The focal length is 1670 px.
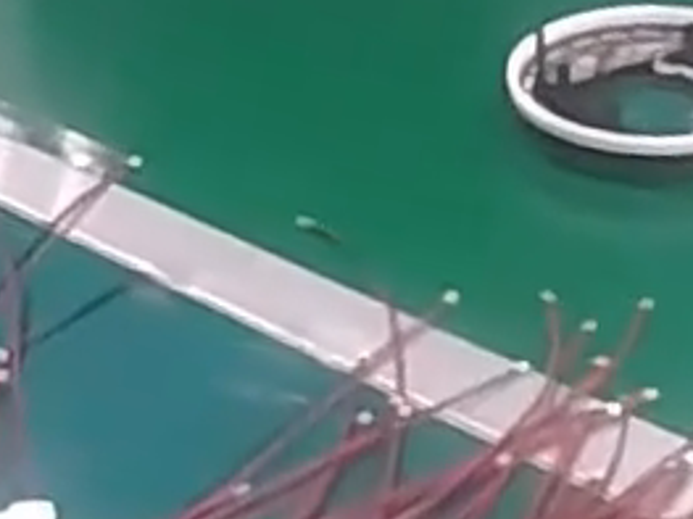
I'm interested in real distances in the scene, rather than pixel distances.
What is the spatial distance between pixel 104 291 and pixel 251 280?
59 mm

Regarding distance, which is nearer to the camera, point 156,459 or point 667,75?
point 156,459

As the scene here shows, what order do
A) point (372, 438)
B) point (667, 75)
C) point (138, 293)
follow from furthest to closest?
point (667, 75) > point (138, 293) > point (372, 438)

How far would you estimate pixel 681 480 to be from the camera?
0.56 meters

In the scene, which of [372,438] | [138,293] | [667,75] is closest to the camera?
[372,438]

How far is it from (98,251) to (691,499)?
0.28 meters

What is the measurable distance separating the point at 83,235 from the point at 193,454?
157 mm

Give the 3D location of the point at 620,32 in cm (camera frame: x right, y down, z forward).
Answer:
(13.4, -11.1, 81.5)

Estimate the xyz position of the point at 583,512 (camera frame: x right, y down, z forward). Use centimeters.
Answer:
(7.8, 8.3, 54.7)

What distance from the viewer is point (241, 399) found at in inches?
24.34

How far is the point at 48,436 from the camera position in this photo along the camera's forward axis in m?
0.61

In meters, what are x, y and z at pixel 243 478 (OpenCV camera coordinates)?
(-0.035, 0.075, 0.578)

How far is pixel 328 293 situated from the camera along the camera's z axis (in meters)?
0.67

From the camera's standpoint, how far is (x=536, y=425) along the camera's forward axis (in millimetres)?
584

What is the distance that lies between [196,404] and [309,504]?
0.07 m

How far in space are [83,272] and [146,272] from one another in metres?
0.03

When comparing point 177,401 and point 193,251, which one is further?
point 193,251

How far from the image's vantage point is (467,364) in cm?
62.4

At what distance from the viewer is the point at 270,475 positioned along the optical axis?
0.58 meters

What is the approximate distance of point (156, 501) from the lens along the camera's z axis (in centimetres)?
58.3

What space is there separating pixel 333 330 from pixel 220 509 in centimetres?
10.6

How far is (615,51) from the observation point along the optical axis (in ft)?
2.64

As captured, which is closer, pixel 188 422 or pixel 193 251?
pixel 188 422
